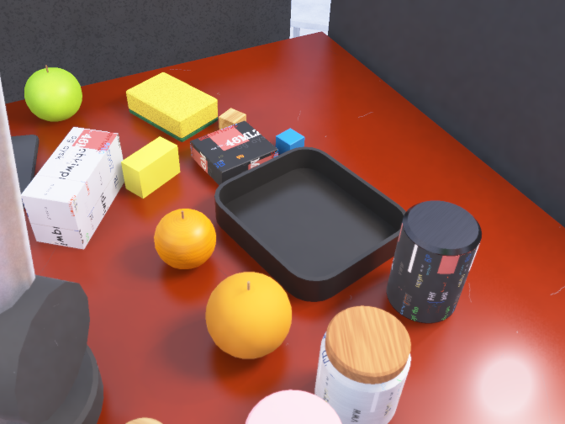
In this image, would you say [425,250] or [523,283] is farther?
[523,283]

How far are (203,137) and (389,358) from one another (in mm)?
430

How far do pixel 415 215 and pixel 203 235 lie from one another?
219 mm

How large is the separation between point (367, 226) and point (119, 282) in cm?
29.4

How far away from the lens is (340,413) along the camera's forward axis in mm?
511

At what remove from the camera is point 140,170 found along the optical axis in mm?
719

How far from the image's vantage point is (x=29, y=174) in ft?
2.494

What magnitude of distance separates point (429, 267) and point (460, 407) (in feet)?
0.426

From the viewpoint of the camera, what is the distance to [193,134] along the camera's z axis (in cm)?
84.5

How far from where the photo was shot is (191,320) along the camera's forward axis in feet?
2.010

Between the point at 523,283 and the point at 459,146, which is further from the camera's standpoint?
the point at 459,146

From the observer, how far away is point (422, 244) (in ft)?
1.815

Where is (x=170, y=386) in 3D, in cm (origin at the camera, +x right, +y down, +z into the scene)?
(-10.5, 16.3, 55.7)

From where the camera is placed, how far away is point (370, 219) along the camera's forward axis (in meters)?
0.728

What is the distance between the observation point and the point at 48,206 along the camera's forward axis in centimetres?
64.1

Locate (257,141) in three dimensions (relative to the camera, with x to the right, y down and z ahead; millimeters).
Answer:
(-33, -93, 795)

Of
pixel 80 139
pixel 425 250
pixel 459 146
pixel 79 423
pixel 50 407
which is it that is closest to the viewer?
pixel 50 407
